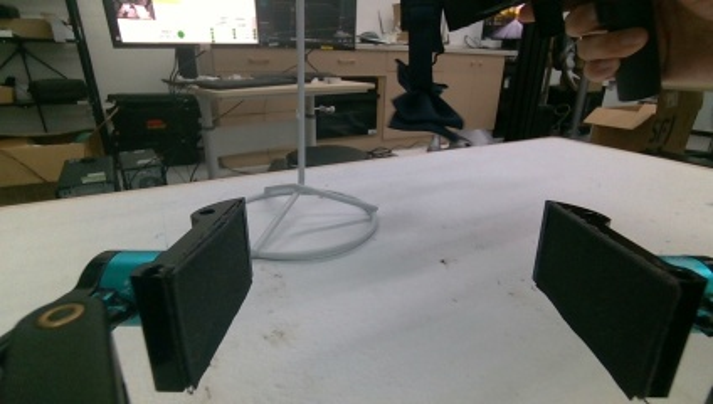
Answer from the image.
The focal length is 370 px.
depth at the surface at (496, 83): 2.83 m
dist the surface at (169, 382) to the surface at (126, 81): 3.00 m
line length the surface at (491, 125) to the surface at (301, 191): 2.85 m
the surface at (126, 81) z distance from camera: 2.49 m
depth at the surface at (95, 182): 1.10 m
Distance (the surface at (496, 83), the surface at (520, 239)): 2.84 m
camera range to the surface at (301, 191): 0.40 m
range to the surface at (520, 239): 0.32 m
